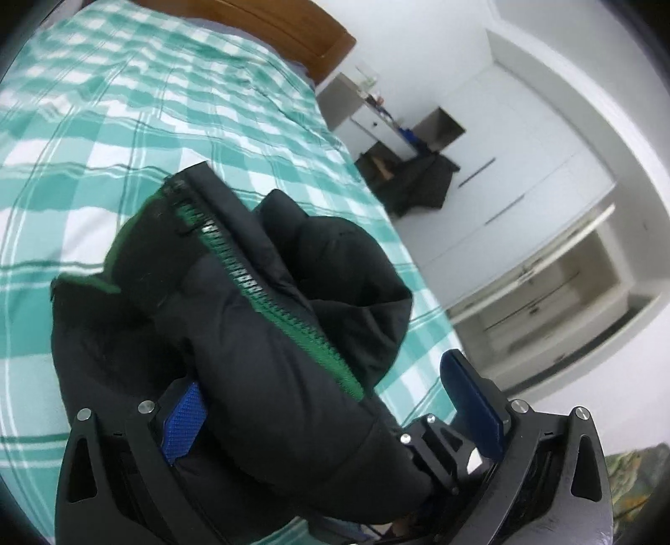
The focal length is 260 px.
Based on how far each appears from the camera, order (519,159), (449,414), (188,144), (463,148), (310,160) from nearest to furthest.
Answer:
(188,144) → (449,414) → (310,160) → (519,159) → (463,148)

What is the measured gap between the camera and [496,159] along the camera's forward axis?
1.862 meters

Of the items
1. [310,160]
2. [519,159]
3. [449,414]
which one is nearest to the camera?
[449,414]

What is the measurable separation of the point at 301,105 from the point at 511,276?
214.3 centimetres

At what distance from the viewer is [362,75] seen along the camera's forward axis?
160.4 centimetres

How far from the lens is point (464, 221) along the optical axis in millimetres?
2157

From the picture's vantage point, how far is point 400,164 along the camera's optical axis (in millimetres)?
2145

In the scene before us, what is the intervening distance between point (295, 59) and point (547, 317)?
3.378 metres

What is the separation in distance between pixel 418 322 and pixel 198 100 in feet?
3.174

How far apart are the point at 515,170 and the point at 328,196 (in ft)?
6.805

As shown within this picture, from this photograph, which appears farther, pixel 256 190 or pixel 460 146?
pixel 460 146

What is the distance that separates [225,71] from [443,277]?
2375 mm

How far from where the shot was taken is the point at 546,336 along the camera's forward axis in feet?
6.883

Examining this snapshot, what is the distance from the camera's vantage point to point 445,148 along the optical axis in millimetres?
2183

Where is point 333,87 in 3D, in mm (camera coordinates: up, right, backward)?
(1470, 18, -1609)

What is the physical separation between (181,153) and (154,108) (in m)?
0.204

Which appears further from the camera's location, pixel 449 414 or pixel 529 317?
pixel 529 317

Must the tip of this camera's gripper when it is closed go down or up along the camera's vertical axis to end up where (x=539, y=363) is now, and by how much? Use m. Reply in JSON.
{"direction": "down", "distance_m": 0.924}

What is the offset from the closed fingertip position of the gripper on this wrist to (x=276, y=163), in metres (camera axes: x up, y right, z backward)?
(0.354, -0.153, -0.534)

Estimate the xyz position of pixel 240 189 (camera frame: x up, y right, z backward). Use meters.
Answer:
(0.186, -0.191, -0.502)

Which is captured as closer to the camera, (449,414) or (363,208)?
(449,414)

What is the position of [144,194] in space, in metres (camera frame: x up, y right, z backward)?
(0.125, -0.283, -0.300)

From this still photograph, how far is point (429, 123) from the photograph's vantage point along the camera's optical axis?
90.41 inches

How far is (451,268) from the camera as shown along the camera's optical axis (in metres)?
2.279

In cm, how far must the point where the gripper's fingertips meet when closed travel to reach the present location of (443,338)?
80.4

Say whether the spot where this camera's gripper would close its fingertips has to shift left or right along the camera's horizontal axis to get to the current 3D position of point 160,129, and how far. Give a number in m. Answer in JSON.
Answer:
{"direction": "left", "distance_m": 0.369}

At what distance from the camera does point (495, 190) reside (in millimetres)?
1924
